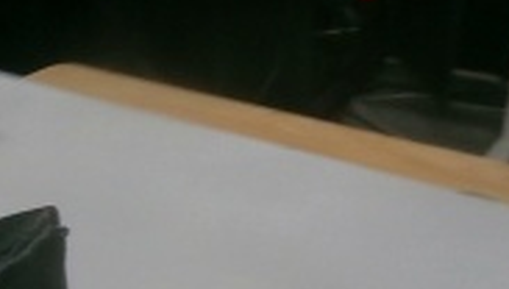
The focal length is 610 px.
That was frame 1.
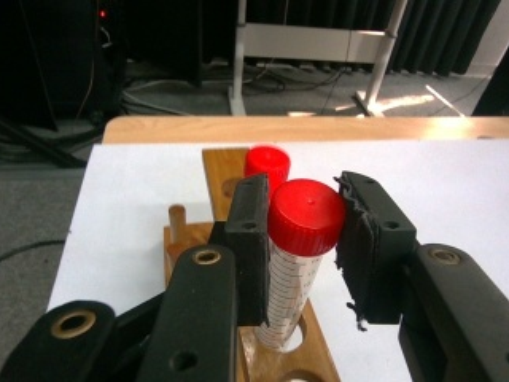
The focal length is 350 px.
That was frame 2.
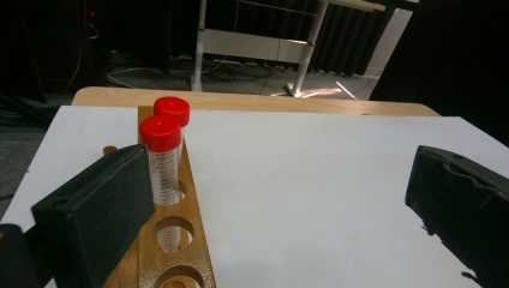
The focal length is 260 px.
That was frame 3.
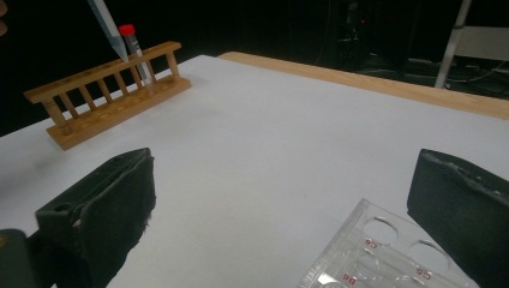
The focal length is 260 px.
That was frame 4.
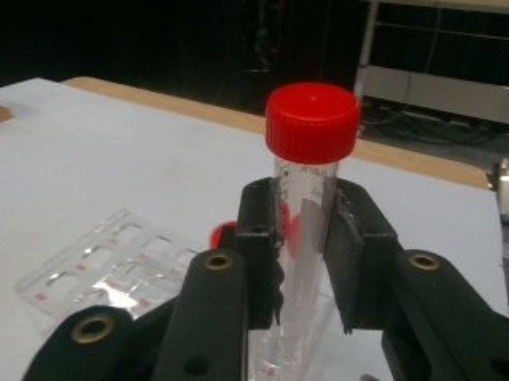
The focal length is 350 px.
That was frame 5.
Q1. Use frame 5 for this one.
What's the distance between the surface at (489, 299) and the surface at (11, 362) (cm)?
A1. Looks like 34 cm.

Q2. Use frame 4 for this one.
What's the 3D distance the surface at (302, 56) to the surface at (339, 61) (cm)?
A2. It comes to 29 cm.

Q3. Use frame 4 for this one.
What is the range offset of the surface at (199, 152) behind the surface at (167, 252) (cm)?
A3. About 11 cm further away.

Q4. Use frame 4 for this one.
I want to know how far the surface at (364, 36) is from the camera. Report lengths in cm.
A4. The depth is 189 cm.

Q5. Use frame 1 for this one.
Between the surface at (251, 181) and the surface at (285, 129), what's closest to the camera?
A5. The surface at (251, 181).

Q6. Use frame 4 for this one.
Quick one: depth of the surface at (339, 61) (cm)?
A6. Looks like 171 cm.

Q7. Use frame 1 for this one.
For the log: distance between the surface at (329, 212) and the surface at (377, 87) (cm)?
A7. 185 cm

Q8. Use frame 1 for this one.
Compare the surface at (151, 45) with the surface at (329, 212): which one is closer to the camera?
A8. That's the surface at (329, 212).

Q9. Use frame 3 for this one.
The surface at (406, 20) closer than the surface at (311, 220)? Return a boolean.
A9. false

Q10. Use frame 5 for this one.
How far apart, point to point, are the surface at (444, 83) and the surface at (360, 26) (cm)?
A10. That's roughly 57 cm.

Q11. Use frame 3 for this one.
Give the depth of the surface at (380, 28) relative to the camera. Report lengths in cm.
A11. Around 233 cm.

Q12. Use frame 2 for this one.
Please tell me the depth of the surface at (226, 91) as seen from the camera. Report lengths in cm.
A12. Approximately 189 cm.

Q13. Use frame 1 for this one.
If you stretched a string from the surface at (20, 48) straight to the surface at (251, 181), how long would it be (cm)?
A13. 127 cm or so.

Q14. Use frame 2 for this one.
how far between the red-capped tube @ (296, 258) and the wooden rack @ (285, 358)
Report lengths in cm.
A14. It comes to 7 cm.

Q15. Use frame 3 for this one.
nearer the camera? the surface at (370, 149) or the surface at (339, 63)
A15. I'd say the surface at (370, 149).

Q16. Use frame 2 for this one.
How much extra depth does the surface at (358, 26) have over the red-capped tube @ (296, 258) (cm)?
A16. By about 195 cm.

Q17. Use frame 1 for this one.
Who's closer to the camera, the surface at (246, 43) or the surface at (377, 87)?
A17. The surface at (246, 43) sits closer.

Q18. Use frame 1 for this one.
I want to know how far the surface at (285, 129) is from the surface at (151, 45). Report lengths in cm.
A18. Best guess: 126 cm.

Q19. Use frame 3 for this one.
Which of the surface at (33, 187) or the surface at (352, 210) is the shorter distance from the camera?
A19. Pretty sure it's the surface at (33, 187).

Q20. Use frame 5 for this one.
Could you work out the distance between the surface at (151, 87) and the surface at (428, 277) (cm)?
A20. Estimated: 181 cm.

